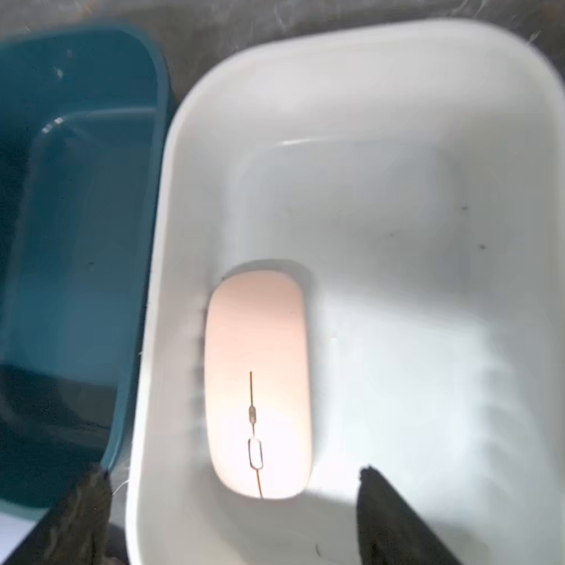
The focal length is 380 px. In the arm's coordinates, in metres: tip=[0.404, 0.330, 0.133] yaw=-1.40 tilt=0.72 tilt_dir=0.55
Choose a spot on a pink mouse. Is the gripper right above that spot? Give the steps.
Pink mouse: pixel (259, 381)
Going straight down, the gripper lands at: (296, 423)
Offset right in the image ~ -0.017 m
Offset up in the image ~ 0.017 m
Image right, in the arm's axes = (cos(yaw), sin(yaw)) = (cos(-1.40), sin(-1.40)) = (0.170, -0.985)
Image up, in the arm's axes = (-sin(yaw), cos(yaw)) = (0.985, 0.170)
Move = offset right * image right + offset up * image up = -0.017 * (0.170, -0.985) + 0.017 * (0.985, 0.170) = (0.014, 0.020) m
Goal = tip + move = (0.404, 0.330) + (0.014, 0.020) = (0.418, 0.350) m
Distance to move = sqrt(0.014**2 + 0.020**2) = 0.024 m
Lined up (within 0.02 m)? 0.024 >= 0.02, so no
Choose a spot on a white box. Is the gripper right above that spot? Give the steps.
White box: pixel (359, 37)
Going straight down, the gripper lands at: (296, 423)
Offset right in the image ~ 0.036 m
Offset up in the image ~ 0.147 m
Image right, in the arm's axes = (cos(yaw), sin(yaw)) = (cos(-1.40), sin(-1.40)) = (0.170, -0.985)
Image up, in the arm's axes = (-sin(yaw), cos(yaw)) = (0.985, 0.170)
Move = offset right * image right + offset up * image up = 0.036 * (0.170, -0.985) + 0.147 * (0.985, 0.170) = (0.151, -0.010) m
Goal = tip + move = (0.404, 0.330) + (0.151, -0.010) = (0.555, 0.320) m
Distance to move = sqrt(0.151**2 + (-0.010)**2) = 0.151 m
Lined up (within 0.02 m)? 0.151 >= 0.02, so no
